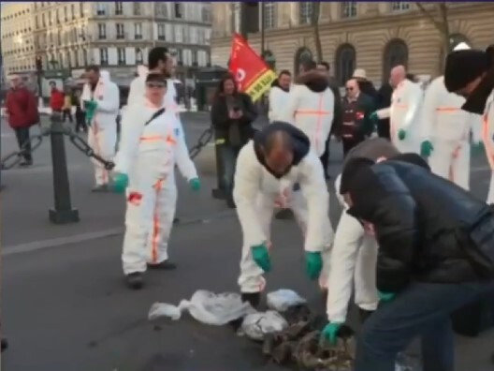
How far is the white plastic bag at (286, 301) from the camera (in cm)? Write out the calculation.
Endpoints: (268, 307), (302, 296)
True size ≈ 24.6 cm
Size in pixels = sqrt((302 - 268)^2 + (307 - 296)^2) = 36 px
Focal length ≈ 680 px
Depth = focal length * true size / size in pixels = 680 * 24.6 / 36 = 464.7 cm
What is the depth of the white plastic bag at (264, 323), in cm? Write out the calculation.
Endpoints: (243, 333), (281, 314)
True size ≈ 26.2 cm
Size in pixels = sqrt((281 - 243)^2 + (333 - 314)^2) = 42 px
Depth = focal length * true size / size in pixels = 680 * 26.2 / 42 = 424.2 cm
